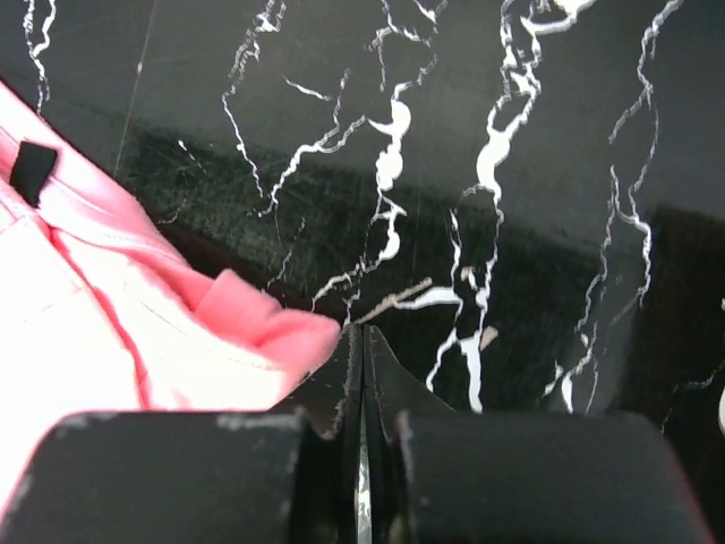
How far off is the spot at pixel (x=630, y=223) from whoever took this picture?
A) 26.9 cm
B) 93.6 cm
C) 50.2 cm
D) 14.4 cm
D
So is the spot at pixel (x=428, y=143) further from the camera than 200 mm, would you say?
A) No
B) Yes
A
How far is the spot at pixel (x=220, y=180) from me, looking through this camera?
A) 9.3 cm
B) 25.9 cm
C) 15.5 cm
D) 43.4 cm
C
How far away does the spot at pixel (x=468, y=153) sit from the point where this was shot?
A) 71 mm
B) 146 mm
B
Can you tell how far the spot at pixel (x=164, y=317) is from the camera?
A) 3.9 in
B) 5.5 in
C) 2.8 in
B
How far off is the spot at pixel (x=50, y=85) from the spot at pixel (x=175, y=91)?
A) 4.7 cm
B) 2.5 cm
A
